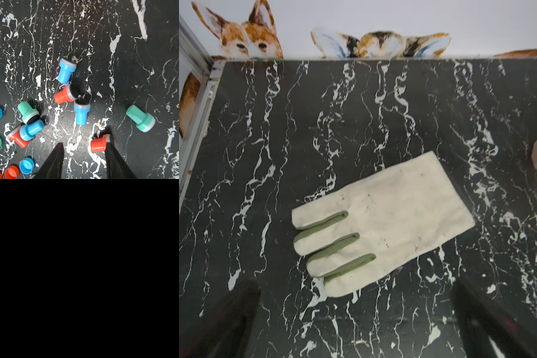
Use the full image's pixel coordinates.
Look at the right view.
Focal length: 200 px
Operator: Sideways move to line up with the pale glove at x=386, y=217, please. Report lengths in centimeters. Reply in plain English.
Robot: The arm's lateral step to align the jaws with the pale glove at x=386, y=217 is 5 centimeters right.
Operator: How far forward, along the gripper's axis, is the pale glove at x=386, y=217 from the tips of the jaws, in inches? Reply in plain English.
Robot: The fingertips would come level with the pale glove at x=386, y=217 after a forward move of 7 inches.
